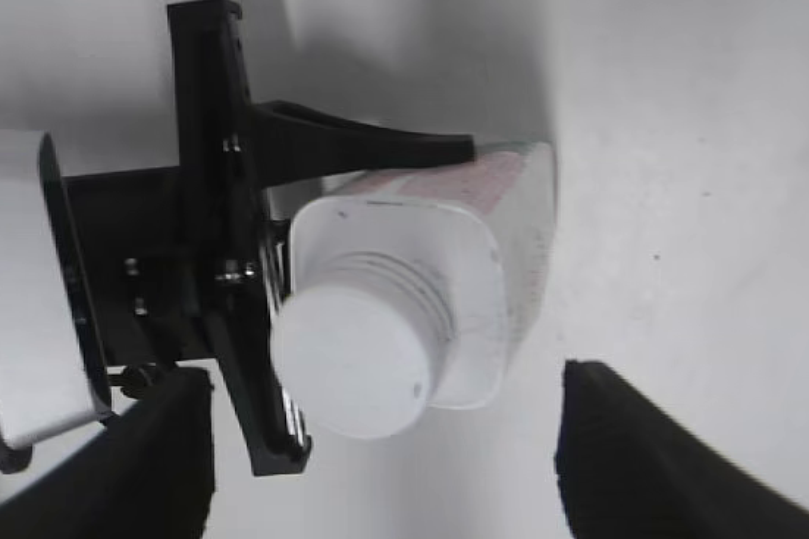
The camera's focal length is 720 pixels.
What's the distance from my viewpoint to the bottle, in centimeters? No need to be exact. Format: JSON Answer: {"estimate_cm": 15}
